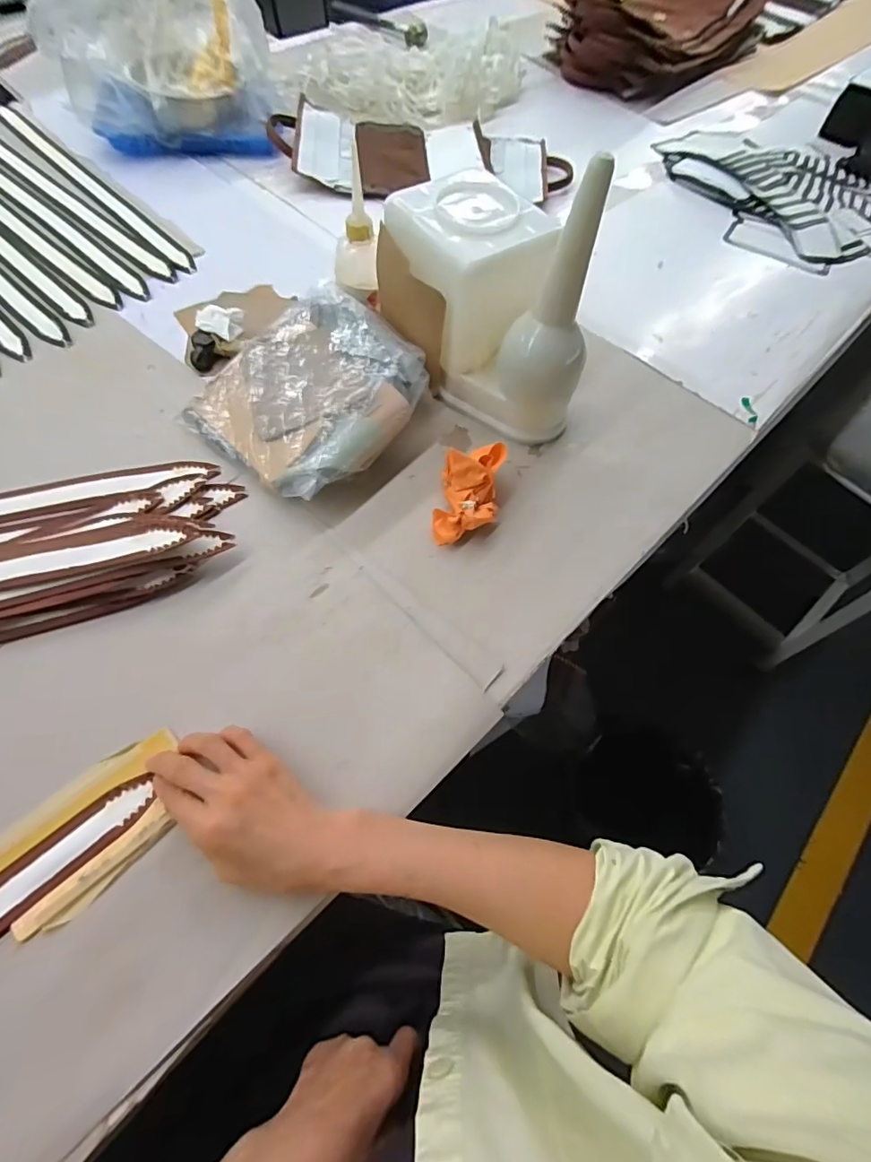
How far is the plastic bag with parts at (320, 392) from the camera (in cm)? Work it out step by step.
Edges: (384, 321), (249, 468)
True span ≈ 21.4 cm
Span in the image = √((384 − 249)² + (468 − 321)²) = 200 px
Focal length ≈ 510 px
Distance = focal length × true span ÷ span in the image = 510 × 21.4 ÷ 200 = 54.6 cm
